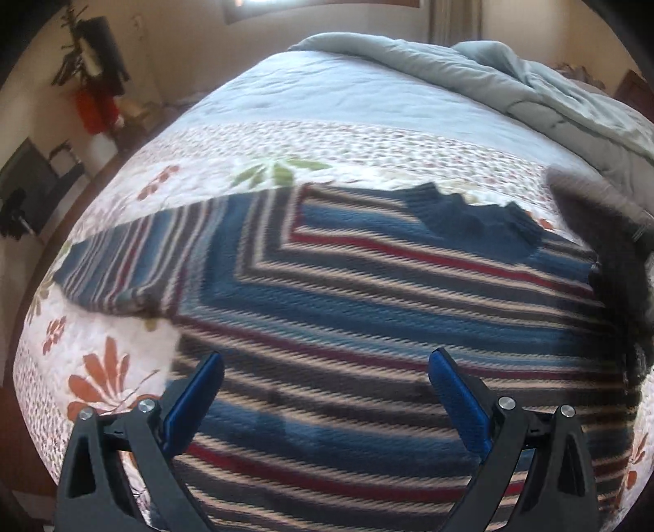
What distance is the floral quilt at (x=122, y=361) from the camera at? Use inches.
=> 6.8 inches.
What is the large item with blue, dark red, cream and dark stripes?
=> A knit sweater
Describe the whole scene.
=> A striped knit sweater is spread out on a bed with a floral cover, and pale blue-grey bedding lies towards the far end. Two dark gripper fingers with blue pads reach in from the bottom of the view. The room behind has pale walls, with dark and red items hanging in the upper left.
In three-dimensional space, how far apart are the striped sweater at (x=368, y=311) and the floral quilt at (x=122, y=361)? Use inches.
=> 9.5 inches.
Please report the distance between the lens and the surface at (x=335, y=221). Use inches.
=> 9.7 inches.
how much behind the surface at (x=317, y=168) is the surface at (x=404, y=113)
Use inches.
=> 4.7 inches.
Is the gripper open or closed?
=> The gripper is open, with its two fingers spread apart.
